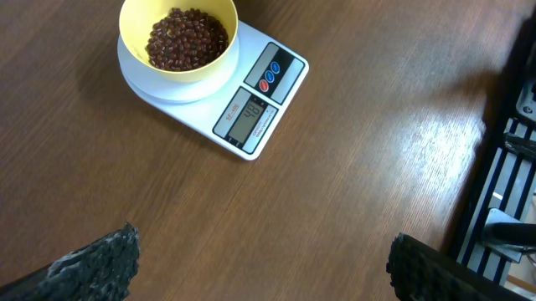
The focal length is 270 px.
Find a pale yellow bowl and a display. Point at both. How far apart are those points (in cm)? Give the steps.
Pale yellow bowl: at (142, 12), depth ≈ 29.6 cm
Display: at (249, 115), depth ≈ 33.0 cm
Gap across the image ≈ 16.0 cm
Depth gap = 33.0 - 29.6 = 3.4 cm
Distance = sqrt(gap across the image^2 + depth gap^2) = sqrt(16.0^2 + 3.4^2) = 16.4 cm
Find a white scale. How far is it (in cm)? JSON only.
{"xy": [231, 105], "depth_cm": 32.7}
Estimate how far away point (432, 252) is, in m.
0.078
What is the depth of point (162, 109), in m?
0.321
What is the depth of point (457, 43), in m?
0.396
